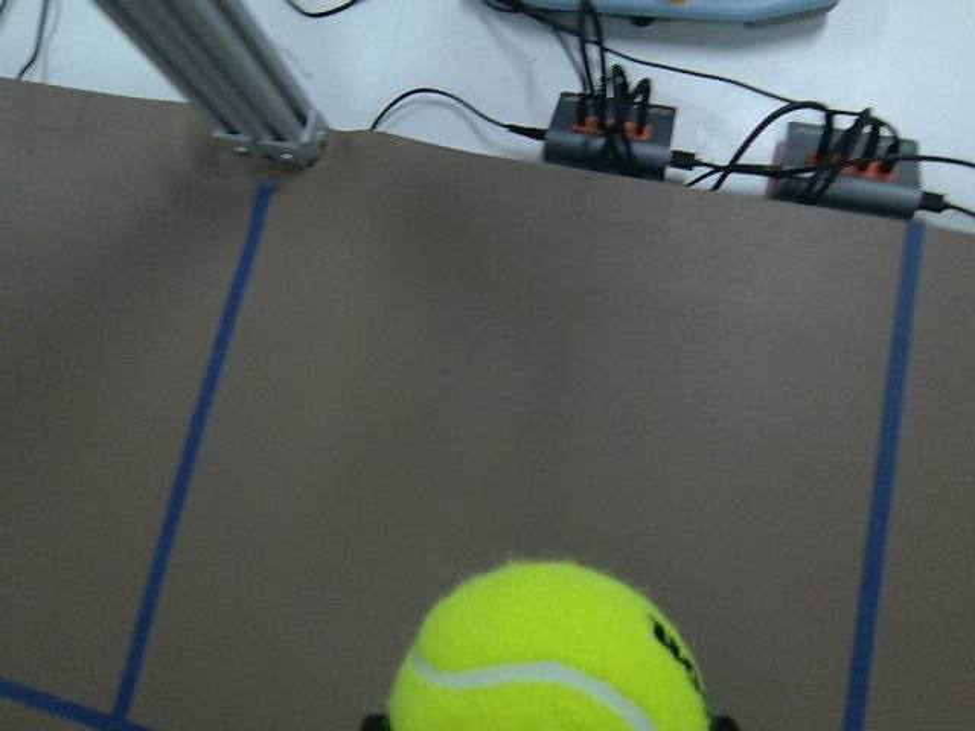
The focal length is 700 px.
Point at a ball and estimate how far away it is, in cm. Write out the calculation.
Pixel: (540, 646)
Opposite edges: (412, 646), (686, 646)
Span in pixels = 686 - 412 = 274 px
Real span ~ 5.6 cm
Depth = focal length * real span / span in pixels = 700 * 5.6 / 274 = 14.3 cm
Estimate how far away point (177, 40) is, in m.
0.356
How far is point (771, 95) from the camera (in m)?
0.537
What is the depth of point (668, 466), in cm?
39.5
